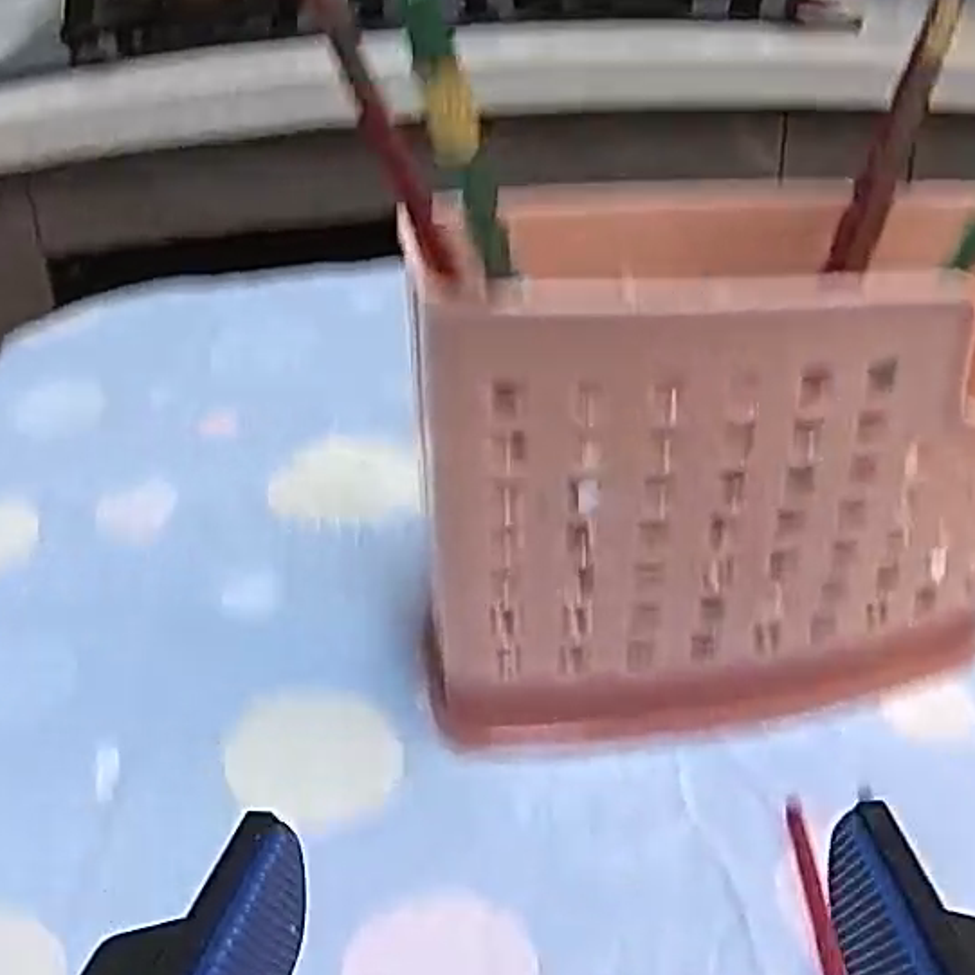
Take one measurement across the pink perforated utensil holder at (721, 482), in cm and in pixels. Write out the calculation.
Physical span ≈ 15.9 cm
Edge pixels: (725, 185), (752, 722)
Span in the image = √((752 − 725)² + (722 − 185)²) = 538 px
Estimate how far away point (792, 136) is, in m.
0.835
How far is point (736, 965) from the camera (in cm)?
26.7
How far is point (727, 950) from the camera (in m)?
0.270
